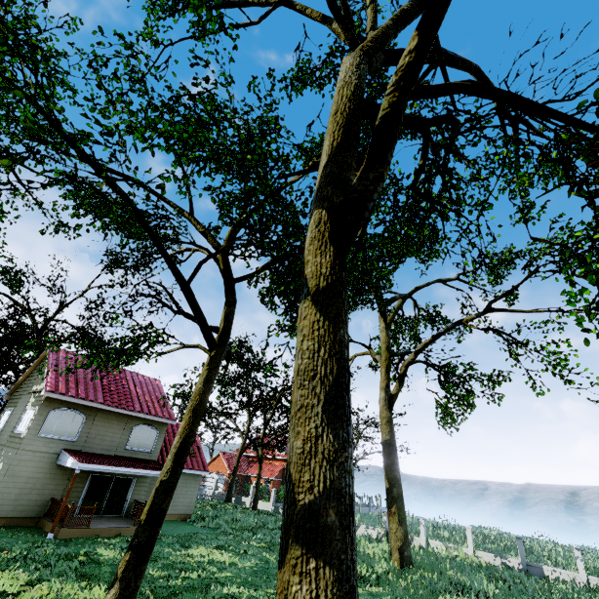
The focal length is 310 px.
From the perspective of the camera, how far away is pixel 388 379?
23020 millimetres

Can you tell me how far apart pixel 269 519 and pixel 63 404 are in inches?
748

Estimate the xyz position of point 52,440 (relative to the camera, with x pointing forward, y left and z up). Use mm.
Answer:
(18086, 14047, -8005)

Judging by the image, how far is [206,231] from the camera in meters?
15.3

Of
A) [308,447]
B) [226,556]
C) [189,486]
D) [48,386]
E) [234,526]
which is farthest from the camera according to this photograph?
[189,486]

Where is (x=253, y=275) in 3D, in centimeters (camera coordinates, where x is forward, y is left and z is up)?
(1481, 218, 114)

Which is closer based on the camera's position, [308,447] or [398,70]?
[308,447]

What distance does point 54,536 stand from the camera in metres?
15.5

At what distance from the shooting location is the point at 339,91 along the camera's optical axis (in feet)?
20.3

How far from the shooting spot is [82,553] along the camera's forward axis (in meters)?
13.6

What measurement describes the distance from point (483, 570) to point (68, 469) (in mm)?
25725

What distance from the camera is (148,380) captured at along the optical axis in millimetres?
26139

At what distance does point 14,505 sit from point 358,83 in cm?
2402

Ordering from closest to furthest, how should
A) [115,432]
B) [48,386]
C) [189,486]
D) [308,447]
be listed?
[308,447] → [48,386] → [115,432] → [189,486]

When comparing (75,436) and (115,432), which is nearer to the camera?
(75,436)

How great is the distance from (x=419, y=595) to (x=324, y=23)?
74.7 feet

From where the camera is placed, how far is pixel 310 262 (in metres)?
4.83

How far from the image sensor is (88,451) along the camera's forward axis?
19.3m

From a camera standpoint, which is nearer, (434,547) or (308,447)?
(308,447)

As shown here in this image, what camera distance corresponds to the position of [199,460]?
2606cm

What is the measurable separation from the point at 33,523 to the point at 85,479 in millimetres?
2677

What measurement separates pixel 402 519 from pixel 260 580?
983 cm

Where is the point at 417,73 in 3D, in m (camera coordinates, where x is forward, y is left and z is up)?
(4.87, -1.86, 3.58)
